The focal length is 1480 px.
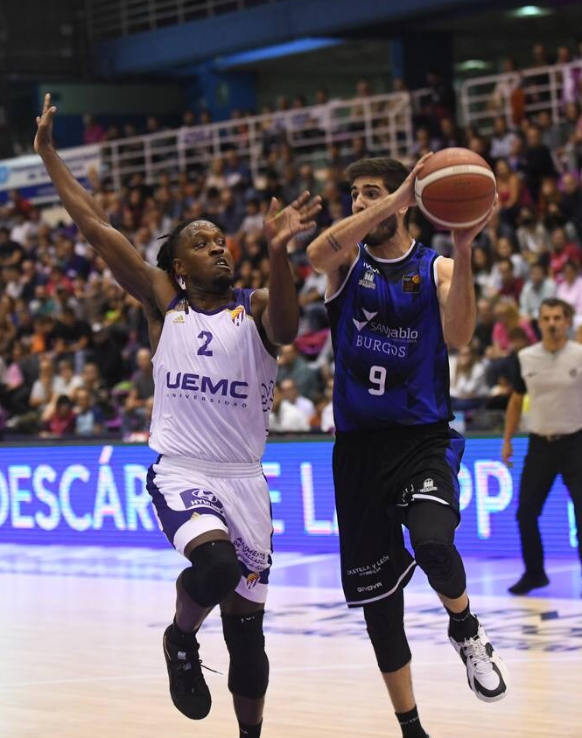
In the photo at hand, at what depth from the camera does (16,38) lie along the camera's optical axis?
28526mm

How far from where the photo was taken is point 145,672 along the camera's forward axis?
8467 millimetres

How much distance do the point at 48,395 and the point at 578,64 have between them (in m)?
8.29

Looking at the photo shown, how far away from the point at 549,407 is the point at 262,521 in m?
5.23

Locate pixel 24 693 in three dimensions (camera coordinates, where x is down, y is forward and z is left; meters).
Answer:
(1.74, 7.91, 1.42)

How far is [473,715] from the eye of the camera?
22.5 ft

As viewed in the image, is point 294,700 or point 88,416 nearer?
point 294,700

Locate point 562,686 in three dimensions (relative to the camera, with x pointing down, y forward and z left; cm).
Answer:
(160, 744, -137)

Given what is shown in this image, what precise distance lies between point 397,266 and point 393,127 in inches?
638

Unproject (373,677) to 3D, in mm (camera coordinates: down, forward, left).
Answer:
(1672, 8013, -446)

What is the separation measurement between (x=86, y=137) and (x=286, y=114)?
6.38m

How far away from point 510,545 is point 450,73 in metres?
15.8

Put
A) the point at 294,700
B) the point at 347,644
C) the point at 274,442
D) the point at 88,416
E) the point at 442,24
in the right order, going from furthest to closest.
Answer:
the point at 442,24, the point at 88,416, the point at 274,442, the point at 347,644, the point at 294,700

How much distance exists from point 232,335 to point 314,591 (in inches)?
240

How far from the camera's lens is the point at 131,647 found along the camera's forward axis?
941 cm

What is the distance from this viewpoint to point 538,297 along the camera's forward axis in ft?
51.7

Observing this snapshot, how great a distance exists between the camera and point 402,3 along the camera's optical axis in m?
24.6

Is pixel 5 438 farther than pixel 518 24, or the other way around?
pixel 518 24

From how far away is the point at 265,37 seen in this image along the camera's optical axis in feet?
89.4

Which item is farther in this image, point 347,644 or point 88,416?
point 88,416

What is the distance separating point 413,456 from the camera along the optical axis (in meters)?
5.75

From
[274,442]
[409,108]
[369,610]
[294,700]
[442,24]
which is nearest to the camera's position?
[369,610]

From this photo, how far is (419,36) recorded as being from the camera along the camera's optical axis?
27053 mm
